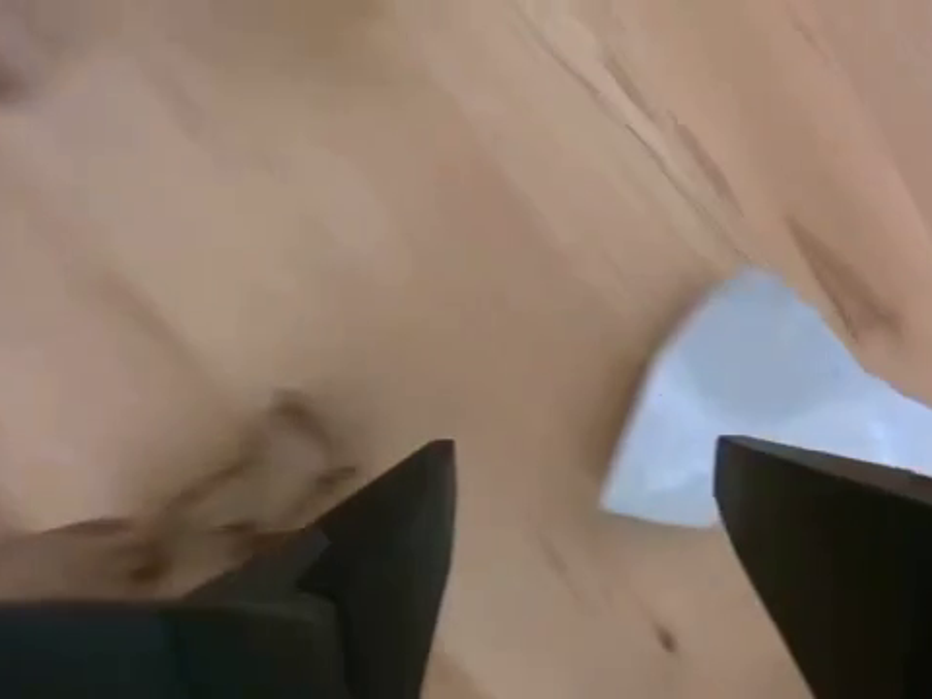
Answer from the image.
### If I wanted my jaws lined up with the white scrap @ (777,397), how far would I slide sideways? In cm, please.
right by 5.6

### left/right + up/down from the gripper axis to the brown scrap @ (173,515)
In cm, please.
left by 9.7 and down by 3.6

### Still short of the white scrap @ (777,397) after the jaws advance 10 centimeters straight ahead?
no

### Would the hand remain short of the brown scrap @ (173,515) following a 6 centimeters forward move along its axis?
no

